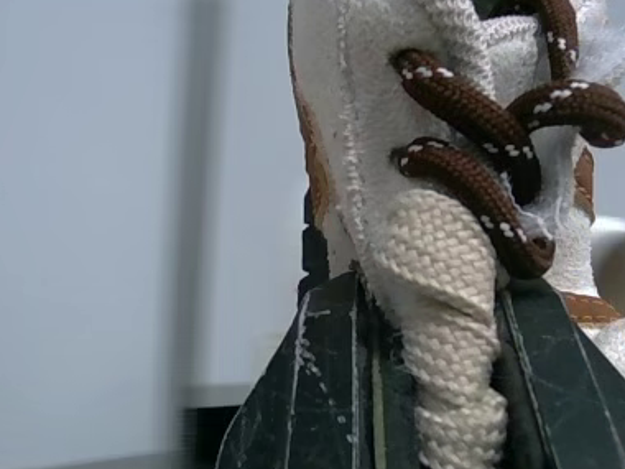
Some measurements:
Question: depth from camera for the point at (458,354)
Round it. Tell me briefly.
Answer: Looks like 7 cm.

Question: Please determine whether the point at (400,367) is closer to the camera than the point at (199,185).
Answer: yes

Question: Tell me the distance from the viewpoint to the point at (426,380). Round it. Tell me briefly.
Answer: 7 cm, roughly.

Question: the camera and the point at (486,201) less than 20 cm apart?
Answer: yes

